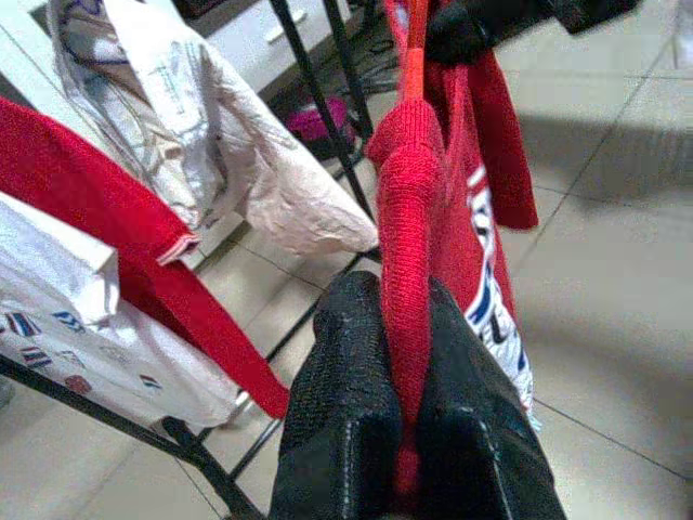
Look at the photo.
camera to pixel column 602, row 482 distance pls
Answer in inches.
Estimated at 29.4 inches.
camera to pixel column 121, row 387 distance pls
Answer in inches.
Estimated at 28.3 inches.
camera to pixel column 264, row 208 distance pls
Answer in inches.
Estimated at 31.5 inches.
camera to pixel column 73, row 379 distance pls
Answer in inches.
Estimated at 27.3 inches.
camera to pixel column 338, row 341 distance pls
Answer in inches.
Estimated at 2.6 inches.
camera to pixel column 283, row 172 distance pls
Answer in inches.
Estimated at 28.6 inches.
